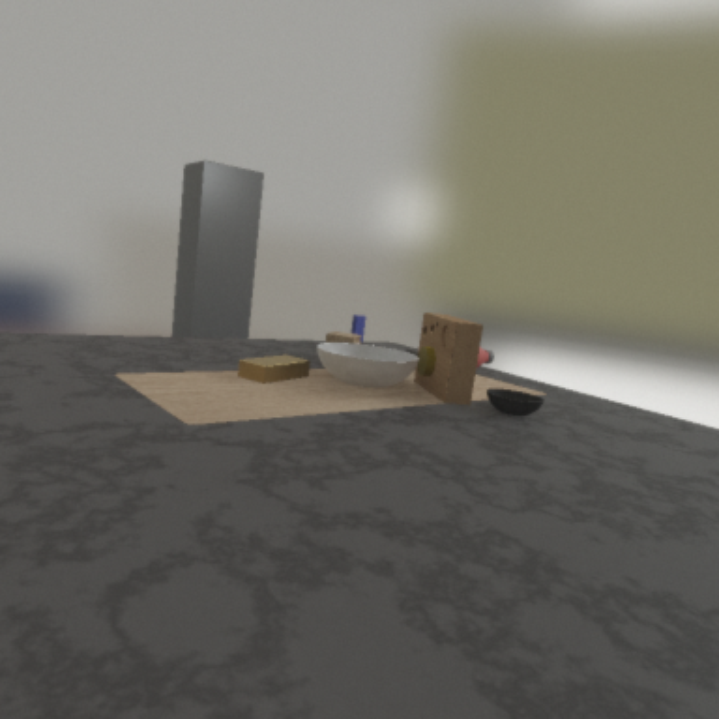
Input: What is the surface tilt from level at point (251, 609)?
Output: 0 degrees
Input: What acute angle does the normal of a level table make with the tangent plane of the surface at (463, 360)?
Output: 0 degrees
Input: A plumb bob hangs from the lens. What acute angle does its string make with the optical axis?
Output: 81 degrees
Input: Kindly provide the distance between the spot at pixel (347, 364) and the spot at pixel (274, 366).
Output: 4.2 inches
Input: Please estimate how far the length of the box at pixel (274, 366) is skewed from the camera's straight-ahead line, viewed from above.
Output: 30 degrees
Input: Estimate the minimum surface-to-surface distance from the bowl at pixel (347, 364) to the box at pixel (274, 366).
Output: 0.6 inches
